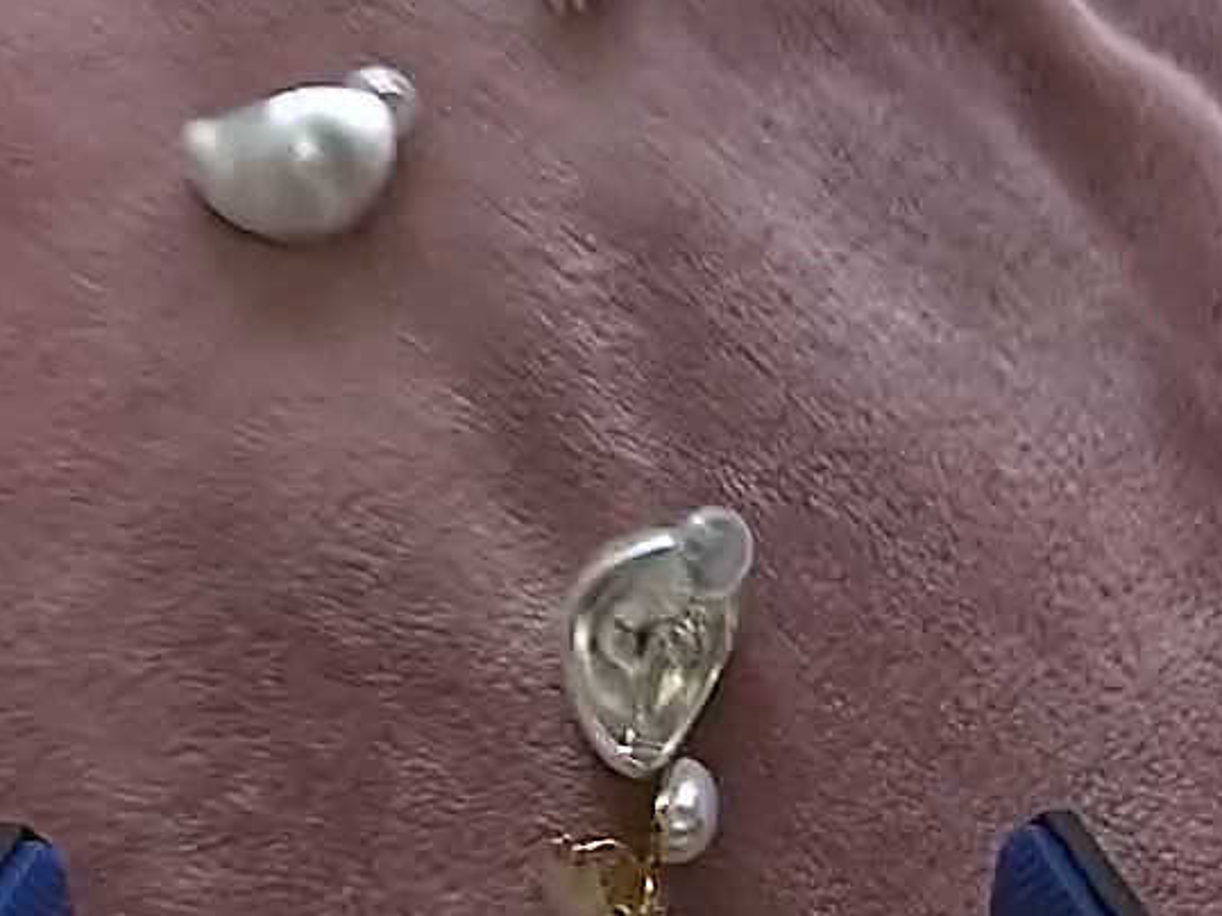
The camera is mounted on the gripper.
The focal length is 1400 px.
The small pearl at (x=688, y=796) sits 13.9 centimetres from the camera.
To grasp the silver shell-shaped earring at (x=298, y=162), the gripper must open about 2.5 centimetres.
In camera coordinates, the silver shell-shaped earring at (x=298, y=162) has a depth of 15.8 centimetres.
